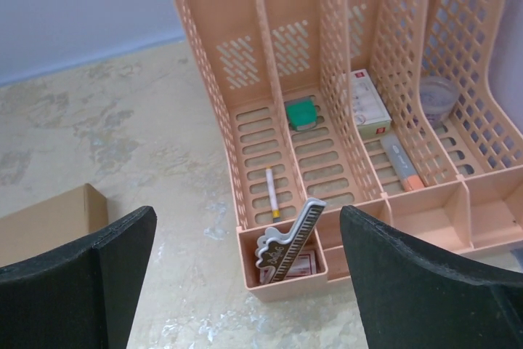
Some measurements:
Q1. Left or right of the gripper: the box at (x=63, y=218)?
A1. Left

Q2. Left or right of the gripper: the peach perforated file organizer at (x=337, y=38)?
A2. Right

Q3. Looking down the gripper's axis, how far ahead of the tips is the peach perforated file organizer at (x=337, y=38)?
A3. 27.1 centimeters

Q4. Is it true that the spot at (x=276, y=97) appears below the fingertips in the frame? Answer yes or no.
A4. No

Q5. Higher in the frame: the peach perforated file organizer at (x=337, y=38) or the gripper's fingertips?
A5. The peach perforated file organizer at (x=337, y=38)

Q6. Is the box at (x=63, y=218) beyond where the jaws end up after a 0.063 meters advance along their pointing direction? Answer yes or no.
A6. Yes

